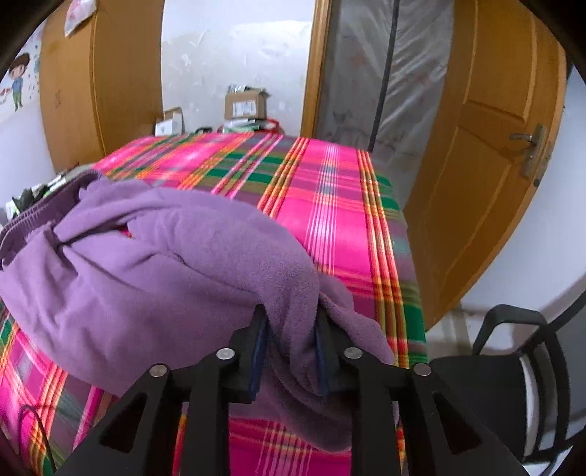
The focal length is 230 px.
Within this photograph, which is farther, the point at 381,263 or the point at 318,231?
the point at 318,231

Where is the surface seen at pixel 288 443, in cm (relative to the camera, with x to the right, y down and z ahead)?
(-0.2, 12.2, 10.6)

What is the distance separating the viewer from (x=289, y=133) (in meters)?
1.156

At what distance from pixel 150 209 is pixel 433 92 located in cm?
165.3

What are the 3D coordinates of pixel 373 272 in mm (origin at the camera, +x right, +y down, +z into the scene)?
(83, 21, 221)

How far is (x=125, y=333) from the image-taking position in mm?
114

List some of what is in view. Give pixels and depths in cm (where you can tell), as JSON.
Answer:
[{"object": "garment", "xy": [165, 264], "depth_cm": 15.6}, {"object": "darker ribbed band", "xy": [40, 212]}]

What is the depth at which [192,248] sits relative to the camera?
0.519ft

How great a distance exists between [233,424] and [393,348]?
0.135 metres

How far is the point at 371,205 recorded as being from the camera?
1.036ft

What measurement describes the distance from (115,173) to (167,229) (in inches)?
14.82

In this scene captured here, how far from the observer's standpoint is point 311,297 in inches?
4.34

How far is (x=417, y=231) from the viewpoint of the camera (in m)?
1.271

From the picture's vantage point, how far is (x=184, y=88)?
1.013 meters

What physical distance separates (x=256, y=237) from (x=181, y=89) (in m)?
1.490

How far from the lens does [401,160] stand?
1385mm

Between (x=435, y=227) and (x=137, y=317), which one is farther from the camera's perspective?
(x=435, y=227)

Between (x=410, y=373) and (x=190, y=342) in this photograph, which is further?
(x=190, y=342)
